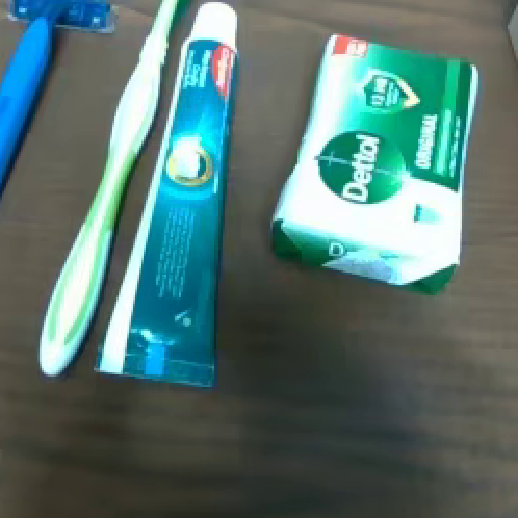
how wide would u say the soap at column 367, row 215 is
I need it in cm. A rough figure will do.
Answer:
5 centimetres
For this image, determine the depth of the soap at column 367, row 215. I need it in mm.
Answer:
203 millimetres
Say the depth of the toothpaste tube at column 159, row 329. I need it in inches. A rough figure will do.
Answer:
8 inches
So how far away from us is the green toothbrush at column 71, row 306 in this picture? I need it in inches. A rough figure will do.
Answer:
8 inches
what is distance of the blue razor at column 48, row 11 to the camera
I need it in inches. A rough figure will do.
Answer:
11 inches
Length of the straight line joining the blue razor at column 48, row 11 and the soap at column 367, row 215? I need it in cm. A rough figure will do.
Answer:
16 centimetres
